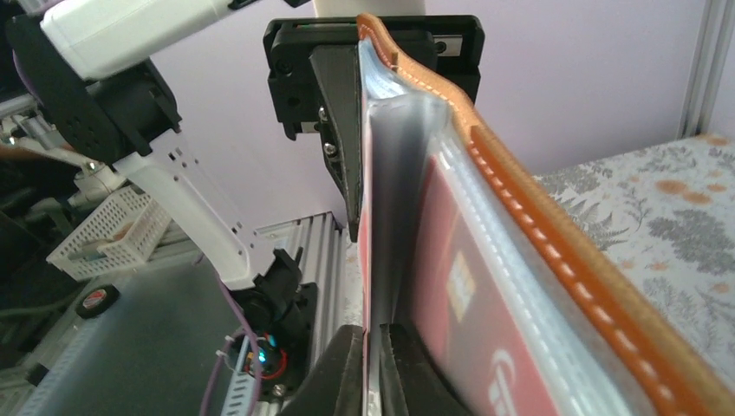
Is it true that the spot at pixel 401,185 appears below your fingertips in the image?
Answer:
No.
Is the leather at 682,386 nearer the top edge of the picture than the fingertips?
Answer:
No.
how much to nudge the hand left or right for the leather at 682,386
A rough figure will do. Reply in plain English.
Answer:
Centering the tool tip on the leather at 682,386 calls for a sideways translation of 34 millimetres to the right.
